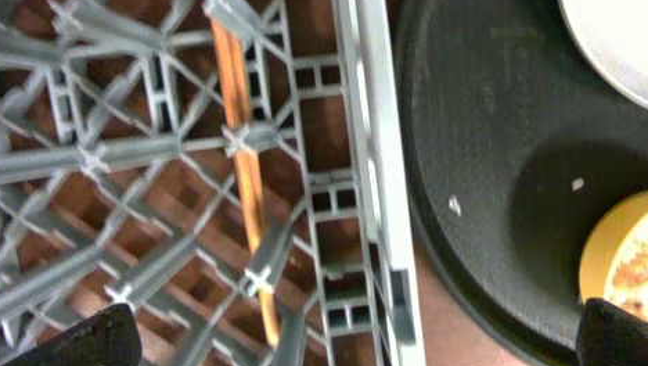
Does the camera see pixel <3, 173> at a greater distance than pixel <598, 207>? No
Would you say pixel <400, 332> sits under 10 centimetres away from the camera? No
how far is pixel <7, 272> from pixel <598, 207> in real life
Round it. 34 centimetres
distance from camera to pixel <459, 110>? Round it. 25 centimetres
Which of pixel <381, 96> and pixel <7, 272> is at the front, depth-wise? Pixel <381, 96>
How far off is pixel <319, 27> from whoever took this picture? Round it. 25 centimetres
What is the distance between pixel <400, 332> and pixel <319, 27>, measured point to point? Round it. 17 centimetres
